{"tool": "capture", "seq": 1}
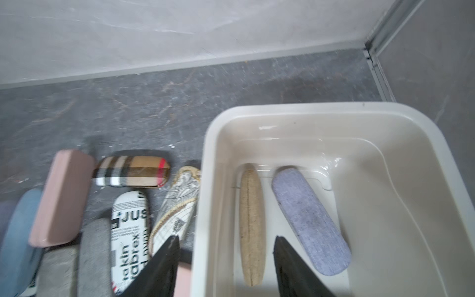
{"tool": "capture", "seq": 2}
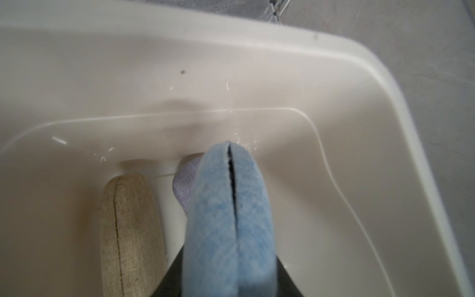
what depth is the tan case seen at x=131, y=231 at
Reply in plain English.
The tan case seen at x=131, y=231 is at a depth of 13.3 cm.
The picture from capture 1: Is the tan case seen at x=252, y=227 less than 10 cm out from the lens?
no
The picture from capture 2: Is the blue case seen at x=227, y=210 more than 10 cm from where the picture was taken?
no
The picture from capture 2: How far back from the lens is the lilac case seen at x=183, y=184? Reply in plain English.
The camera sees the lilac case seen at x=183, y=184 at a depth of 18.9 cm.
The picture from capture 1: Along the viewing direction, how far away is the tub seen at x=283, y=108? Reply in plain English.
The range from the camera to the tub seen at x=283, y=108 is 18.2 cm.
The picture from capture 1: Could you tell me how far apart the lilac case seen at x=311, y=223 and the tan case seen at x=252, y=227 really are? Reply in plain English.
The lilac case seen at x=311, y=223 and the tan case seen at x=252, y=227 sit about 9.3 cm from each other.
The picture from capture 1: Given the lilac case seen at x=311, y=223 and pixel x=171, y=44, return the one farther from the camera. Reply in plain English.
Looking at the lilac case seen at x=311, y=223 and pixel x=171, y=44, the one further back is pixel x=171, y=44.
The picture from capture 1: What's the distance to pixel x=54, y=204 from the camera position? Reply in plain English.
From the lens, pixel x=54, y=204 is about 28.8 cm away.
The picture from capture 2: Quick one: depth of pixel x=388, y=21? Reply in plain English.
The camera sees pixel x=388, y=21 at a depth of 24.0 cm.
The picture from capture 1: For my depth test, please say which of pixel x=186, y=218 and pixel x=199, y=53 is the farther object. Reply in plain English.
Comparing pixel x=199, y=53 and pixel x=186, y=218, the more distant object is pixel x=199, y=53.
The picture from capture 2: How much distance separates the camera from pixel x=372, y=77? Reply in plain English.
The distance between the camera and pixel x=372, y=77 comes out to 9.2 cm.
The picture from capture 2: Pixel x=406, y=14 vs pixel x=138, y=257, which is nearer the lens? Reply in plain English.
Between pixel x=406, y=14 and pixel x=138, y=257, the one that comes first in depth is pixel x=138, y=257.
